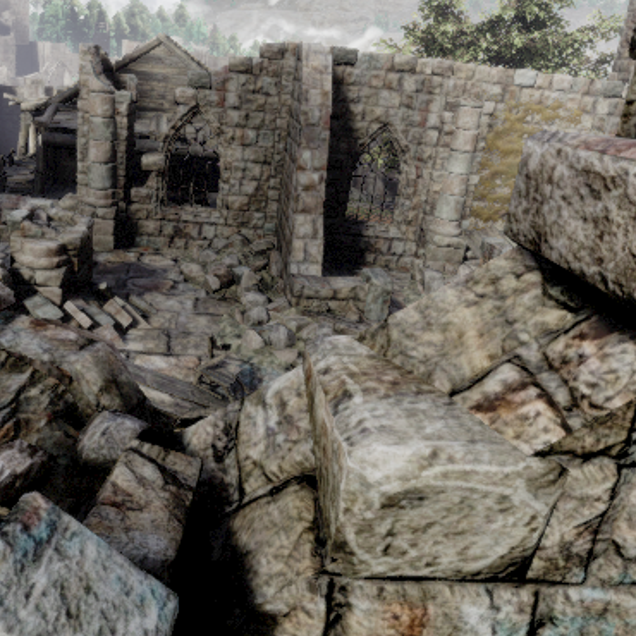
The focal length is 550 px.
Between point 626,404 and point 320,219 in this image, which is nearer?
point 626,404

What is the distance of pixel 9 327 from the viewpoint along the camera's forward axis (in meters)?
2.10

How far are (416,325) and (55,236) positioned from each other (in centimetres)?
947

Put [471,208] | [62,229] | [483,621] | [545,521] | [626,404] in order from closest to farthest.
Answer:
[626,404]
[545,521]
[483,621]
[62,229]
[471,208]

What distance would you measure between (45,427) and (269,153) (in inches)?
555

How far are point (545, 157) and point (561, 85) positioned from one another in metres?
16.0

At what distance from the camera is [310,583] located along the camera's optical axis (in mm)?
1846

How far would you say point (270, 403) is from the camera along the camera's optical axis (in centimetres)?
230

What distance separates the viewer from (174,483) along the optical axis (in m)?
1.90

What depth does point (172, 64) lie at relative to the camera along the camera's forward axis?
21.0m

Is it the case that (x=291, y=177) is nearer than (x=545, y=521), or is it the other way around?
(x=545, y=521)

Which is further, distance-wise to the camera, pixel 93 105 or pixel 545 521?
pixel 93 105

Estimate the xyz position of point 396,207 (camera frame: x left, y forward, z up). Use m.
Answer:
(-2.29, 16.67, 3.41)

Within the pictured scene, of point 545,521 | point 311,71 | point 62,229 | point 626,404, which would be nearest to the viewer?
point 626,404

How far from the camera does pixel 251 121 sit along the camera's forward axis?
1453cm

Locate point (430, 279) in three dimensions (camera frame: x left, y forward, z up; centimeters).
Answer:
(-286, 1490, 111)

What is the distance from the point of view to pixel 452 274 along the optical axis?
16181mm

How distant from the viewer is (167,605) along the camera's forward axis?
4.55ft

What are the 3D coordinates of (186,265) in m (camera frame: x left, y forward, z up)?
(3.37, 13.64, 1.37)

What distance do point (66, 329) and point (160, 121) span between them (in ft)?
68.0

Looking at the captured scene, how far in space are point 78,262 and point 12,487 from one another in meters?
9.69

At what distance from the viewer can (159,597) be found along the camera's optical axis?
54.5 inches

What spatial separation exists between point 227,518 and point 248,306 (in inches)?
384
